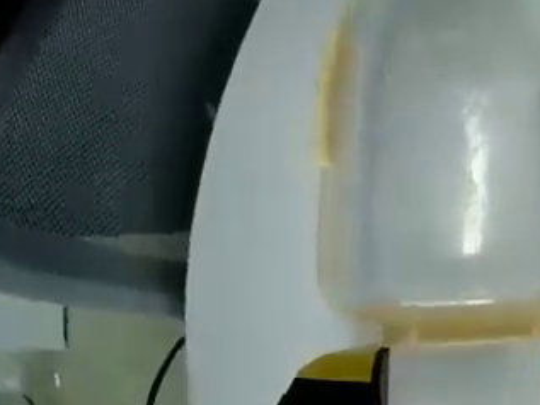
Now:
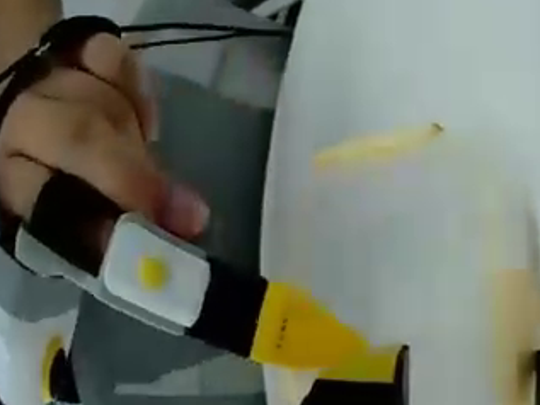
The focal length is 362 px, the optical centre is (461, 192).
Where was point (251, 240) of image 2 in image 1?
[208, 81]
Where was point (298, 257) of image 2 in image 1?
[289, 76]
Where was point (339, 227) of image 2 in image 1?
[352, 49]
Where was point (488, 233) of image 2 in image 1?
[513, 69]
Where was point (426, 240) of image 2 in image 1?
[452, 66]
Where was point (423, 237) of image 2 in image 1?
[449, 63]
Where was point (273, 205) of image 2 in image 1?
[266, 30]
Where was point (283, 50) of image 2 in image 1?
out of view
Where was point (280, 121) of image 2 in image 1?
out of view
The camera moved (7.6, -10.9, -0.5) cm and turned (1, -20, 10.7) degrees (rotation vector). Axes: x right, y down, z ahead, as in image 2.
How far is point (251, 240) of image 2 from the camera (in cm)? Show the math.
Match in image 1: (208, 81)
Lens distortion: too large to triangulate
Estimated depth ~ 32.1 cm
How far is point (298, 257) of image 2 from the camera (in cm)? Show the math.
Match in image 1: (289, 76)
Lens distortion: too large to triangulate
Estimated depth ~ 25.2 cm
